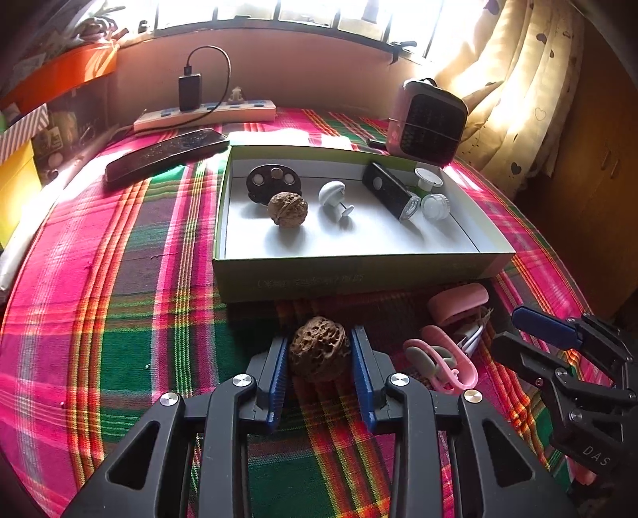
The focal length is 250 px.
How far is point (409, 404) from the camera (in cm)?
6.5
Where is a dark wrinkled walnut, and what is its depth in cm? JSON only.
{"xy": [319, 348], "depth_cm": 10.1}
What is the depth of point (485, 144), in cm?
60.0
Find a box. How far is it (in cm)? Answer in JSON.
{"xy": [247, 232], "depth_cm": 17.1}
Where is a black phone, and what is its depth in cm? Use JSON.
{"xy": [198, 144], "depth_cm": 24.1}
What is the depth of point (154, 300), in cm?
12.6
